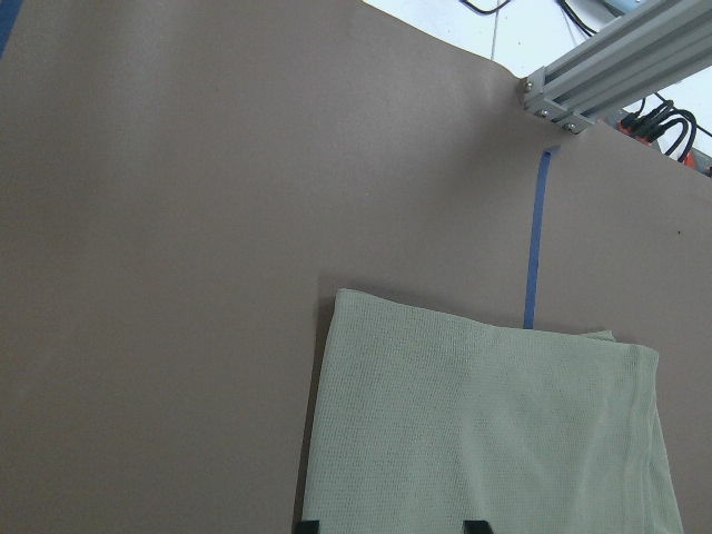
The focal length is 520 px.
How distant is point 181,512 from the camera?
0.29m

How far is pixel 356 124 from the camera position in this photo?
1.244 ft

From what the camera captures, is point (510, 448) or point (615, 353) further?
point (615, 353)

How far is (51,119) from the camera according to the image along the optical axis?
0.29 m

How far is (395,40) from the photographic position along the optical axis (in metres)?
0.41

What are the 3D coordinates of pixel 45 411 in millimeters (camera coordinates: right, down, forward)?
(-162, 73, 269)

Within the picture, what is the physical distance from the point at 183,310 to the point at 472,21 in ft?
1.58

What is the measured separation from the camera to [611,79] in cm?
39.6

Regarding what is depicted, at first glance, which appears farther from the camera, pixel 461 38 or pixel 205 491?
pixel 461 38

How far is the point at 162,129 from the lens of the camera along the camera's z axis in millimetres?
318

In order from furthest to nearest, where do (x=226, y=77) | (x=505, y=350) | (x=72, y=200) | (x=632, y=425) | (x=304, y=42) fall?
(x=632, y=425) → (x=505, y=350) → (x=304, y=42) → (x=226, y=77) → (x=72, y=200)

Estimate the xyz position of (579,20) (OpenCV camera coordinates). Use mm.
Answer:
(289, -324, 670)

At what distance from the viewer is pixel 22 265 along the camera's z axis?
27.5cm

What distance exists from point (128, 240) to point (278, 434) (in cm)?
14.6

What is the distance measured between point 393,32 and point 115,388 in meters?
0.32

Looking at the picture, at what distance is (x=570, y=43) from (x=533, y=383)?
0.47 meters

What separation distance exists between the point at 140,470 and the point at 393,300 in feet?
0.62

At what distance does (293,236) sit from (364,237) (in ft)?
0.17

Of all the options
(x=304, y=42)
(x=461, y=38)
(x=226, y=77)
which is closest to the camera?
(x=226, y=77)

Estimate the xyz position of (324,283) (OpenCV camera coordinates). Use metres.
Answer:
(-0.022, 0.009, 0.348)

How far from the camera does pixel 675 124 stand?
2.074 feet

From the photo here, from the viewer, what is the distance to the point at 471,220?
1.347 ft
